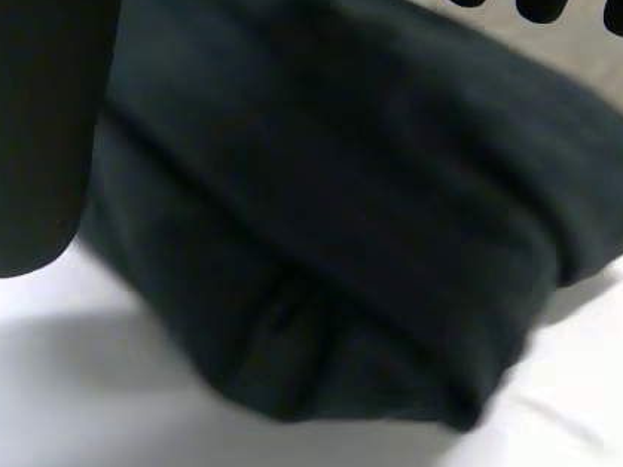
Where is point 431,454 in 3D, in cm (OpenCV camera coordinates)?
(3.3, 6.0, 15.8)

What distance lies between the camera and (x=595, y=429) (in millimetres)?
203

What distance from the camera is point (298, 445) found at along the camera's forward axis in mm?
139

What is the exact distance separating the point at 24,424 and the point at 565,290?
24.3 centimetres

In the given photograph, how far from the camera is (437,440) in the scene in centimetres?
16.2

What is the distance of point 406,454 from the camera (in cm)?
15.3

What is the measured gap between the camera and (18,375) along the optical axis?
12.1cm

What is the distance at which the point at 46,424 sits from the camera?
0.12m

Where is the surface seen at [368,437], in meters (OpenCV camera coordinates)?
(0.015, 0.053, 0.151)

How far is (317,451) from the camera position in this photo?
0.14m

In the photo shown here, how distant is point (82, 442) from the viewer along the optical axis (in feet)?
0.38

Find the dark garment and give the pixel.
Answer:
(336, 222)
